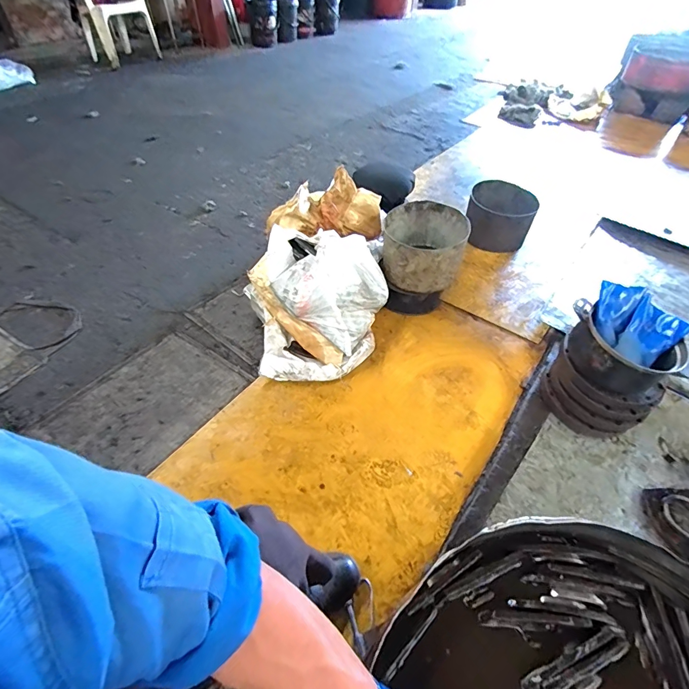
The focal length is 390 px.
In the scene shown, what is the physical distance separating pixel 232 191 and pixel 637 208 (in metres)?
2.056

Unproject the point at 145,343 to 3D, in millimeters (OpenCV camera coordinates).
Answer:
(-658, -3, 1279)

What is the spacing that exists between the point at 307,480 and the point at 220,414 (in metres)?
0.331

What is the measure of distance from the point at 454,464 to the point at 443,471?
1.55 inches

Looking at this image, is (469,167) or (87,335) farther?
(469,167)

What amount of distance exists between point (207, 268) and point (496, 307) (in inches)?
45.09

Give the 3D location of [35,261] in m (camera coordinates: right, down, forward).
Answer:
(-1.188, -0.319, 1.488)

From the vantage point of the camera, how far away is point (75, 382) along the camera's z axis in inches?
45.34

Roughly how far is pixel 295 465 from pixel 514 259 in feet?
4.220

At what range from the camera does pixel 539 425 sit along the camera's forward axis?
109.1 centimetres

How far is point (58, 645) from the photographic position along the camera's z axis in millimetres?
174

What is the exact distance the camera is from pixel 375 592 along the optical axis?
854mm

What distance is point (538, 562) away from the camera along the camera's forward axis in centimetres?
55.5

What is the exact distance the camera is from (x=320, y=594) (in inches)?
30.78

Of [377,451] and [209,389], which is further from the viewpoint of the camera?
[209,389]

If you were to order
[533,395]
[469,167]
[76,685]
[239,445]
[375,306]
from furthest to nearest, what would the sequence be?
[469,167]
[375,306]
[533,395]
[239,445]
[76,685]

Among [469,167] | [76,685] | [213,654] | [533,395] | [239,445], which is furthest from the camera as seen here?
[469,167]

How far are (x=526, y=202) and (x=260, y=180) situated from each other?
1357 millimetres

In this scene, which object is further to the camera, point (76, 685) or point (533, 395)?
point (533, 395)

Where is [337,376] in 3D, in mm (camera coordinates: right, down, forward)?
(-23, 101, 1228)

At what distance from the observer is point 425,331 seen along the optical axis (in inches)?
54.96

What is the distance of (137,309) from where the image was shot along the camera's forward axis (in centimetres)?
138.9

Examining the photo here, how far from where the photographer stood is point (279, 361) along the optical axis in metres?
1.211
